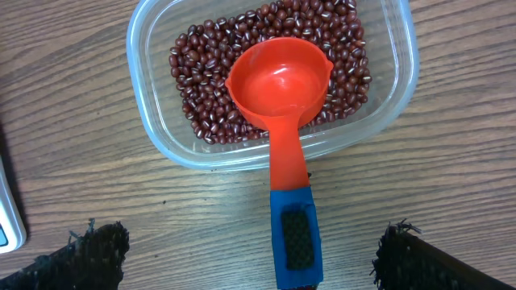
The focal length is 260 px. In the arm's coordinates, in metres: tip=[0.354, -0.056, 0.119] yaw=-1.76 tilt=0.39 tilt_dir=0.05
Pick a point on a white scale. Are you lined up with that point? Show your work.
White scale: at (13, 234)
Going straight down, the gripper lands at: (263, 207)
Offset right in the picture ≈ -0.236 m
Offset up in the picture ≈ -0.056 m
Picture right, in the arm's axes = (cos(yaw), sin(yaw)) = (cos(-1.76), sin(-1.76)) = (-0.188, -0.982)
Picture up, in the arm's axes = (-sin(yaw), cos(yaw)) = (0.982, -0.188)
Move = offset right × picture right + offset up × picture up = -0.236 × (-0.188, -0.982) + (-0.056) × (0.982, -0.188) = (-0.011, 0.242) m
Goal = tip + move = (0.354, -0.056) + (-0.011, 0.242) = (0.343, 0.186) m
Distance to move = √((-0.011)² + 0.242²) = 0.242 m
Lined up (within 0.02 m)? 0.242 ≥ 0.02, so no
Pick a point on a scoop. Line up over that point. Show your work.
Scoop: at (276, 81)
Going straight down, the gripper lands at: (263, 207)
Offset right in the picture ≈ 0.004 m
Offset up in the picture ≈ 0.074 m
Picture right, in the arm's axes = (cos(yaw), sin(yaw)) = (cos(-1.76), sin(-1.76)) = (-0.188, -0.982)
Picture up, in the arm's axes = (-sin(yaw), cos(yaw)) = (0.982, -0.188)
Move = offset right × picture right + offset up × picture up = 0.004 × (-0.188, -0.982) + 0.074 × (0.982, -0.188) = (0.072, -0.018) m
Goal = tip + move = (0.354, -0.056) + (0.072, -0.018) = (0.426, -0.074) m
Distance to move = √(0.072² + (-0.018)²) = 0.074 m
Lined up to begin with (within 0.02 m)? 0.074 ≥ 0.02, so no
